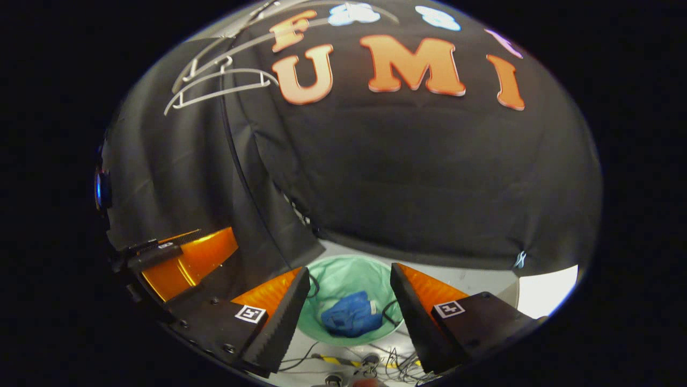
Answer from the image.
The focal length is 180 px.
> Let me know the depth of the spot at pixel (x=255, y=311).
around 6.4 cm
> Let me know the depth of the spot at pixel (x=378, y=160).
around 72.1 cm
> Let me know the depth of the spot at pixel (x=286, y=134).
around 84.1 cm
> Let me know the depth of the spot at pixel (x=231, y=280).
around 90.1 cm
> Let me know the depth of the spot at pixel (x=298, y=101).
around 64.2 cm
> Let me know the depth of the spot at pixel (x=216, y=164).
around 70.2 cm
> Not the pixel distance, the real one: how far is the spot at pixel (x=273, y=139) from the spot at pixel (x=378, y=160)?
around 58.7 cm
